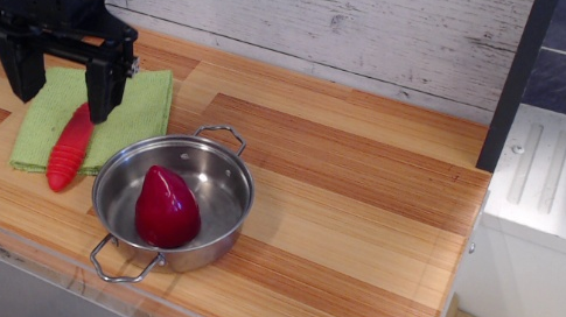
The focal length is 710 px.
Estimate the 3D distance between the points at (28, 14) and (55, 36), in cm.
2.3
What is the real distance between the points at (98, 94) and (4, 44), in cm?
6.7
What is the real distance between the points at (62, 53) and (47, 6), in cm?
3.5
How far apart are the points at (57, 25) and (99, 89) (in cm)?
4.4
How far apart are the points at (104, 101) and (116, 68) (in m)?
0.023
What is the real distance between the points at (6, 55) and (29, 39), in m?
0.018
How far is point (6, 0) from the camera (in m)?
0.431
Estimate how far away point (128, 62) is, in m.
0.419
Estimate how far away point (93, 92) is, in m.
0.431
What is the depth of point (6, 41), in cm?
43.3
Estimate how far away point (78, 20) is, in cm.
41.7
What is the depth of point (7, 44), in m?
0.435
